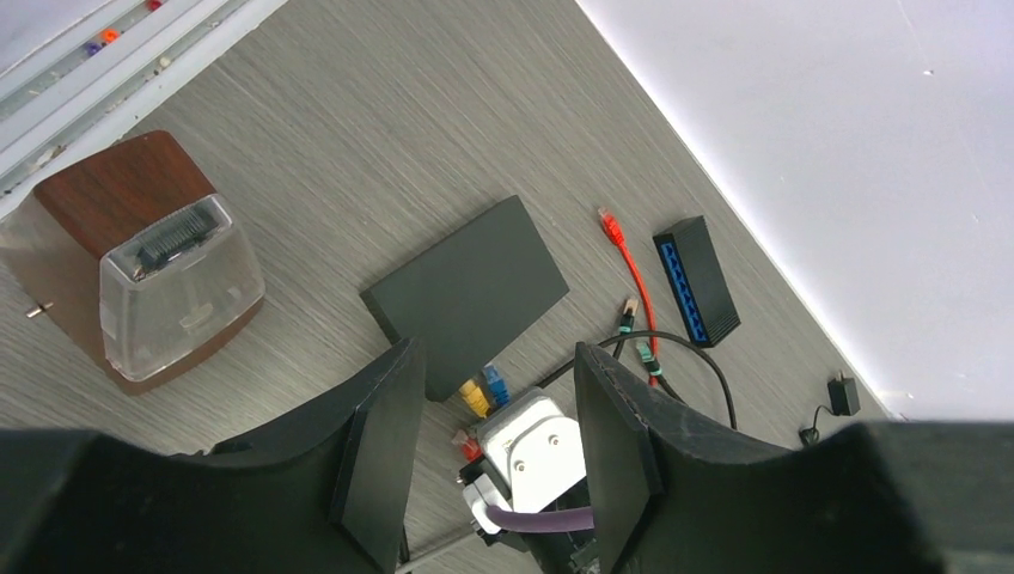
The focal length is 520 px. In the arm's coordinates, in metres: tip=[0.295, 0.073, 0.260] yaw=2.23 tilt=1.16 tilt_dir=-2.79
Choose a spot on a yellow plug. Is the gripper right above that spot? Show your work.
Yellow plug: at (470, 389)
Spot straight below the gripper: (294, 372)
Offset right in the picture ≈ 0.131 m
Offset up in the picture ≈ -0.010 m
Picture right, in the arm's axes = (cos(yaw), sin(yaw)) = (cos(2.23), sin(2.23)) = (-0.612, 0.790)
Picture up, in the arm's axes = (-sin(yaw), cos(yaw)) = (-0.790, -0.612)
Move = offset right × picture right + offset up × picture up = 0.131 × (-0.612, 0.790) + (-0.010) × (-0.790, -0.612) = (-0.072, 0.110) m
Goal = tip + move = (0.295, 0.073) + (-0.072, 0.110) = (0.223, 0.183) m
Distance to move = √((-0.072)² + 0.110²) = 0.131 m
Lined up (within 0.02 m)? 0.131 ≥ 0.02, so no
